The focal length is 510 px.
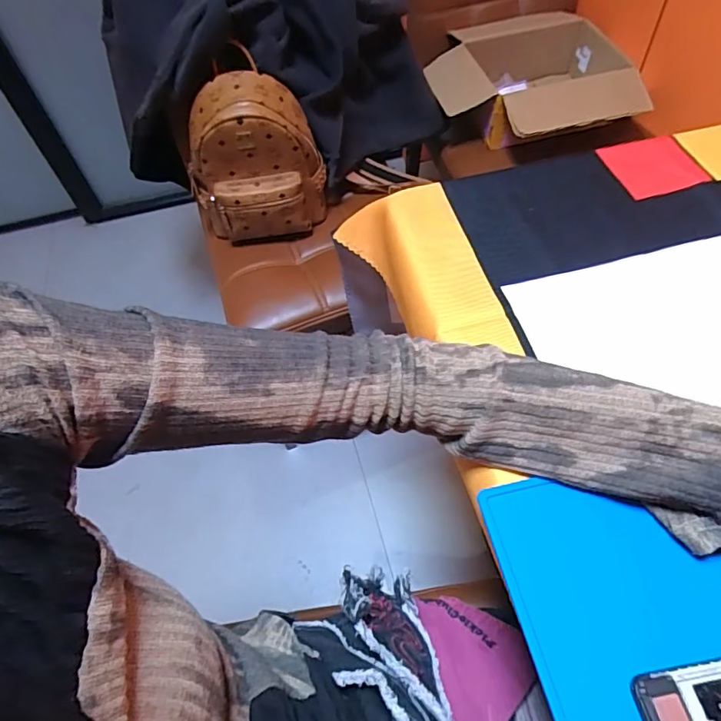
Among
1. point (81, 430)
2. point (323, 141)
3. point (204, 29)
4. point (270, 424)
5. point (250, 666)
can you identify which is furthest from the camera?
point (323, 141)

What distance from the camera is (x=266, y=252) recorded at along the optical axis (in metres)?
0.969

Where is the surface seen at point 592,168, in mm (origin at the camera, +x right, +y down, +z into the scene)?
(234, -194, 513)

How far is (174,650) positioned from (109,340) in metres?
0.162

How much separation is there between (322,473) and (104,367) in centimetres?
95.0

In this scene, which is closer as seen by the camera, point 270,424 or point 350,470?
point 270,424

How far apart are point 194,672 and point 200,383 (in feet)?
0.492

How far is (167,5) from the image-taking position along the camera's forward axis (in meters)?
0.803

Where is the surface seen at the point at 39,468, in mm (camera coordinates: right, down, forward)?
(-134, 45, 211)

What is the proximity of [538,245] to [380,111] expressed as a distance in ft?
2.270

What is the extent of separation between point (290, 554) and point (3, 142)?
1506 mm

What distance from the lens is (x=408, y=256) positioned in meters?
0.490

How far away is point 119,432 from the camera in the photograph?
0.252 meters

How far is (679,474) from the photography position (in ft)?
0.986

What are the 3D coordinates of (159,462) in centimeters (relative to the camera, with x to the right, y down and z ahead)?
(-44.4, 22.5, 112.1)

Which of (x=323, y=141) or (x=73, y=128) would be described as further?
(x=73, y=128)

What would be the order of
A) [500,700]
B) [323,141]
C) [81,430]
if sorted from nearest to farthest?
[81,430] < [500,700] < [323,141]

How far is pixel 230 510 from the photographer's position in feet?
3.632

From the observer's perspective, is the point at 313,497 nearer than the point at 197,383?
No

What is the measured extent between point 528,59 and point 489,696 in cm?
125.7

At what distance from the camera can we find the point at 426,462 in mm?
1145

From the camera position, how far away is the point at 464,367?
337mm

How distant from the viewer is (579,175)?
0.509 m
